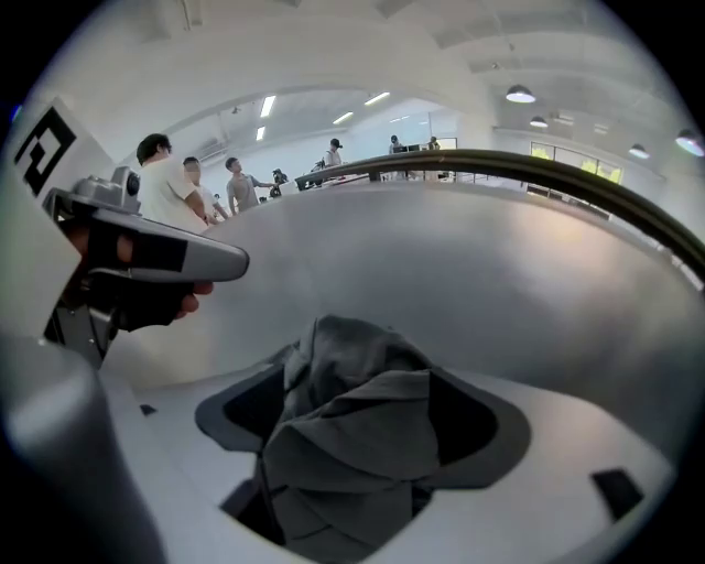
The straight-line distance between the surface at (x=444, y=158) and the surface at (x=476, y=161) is 4.7 inches.
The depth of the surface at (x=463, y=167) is 16.7 inches.
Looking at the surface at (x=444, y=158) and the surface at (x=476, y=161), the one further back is the surface at (x=444, y=158).
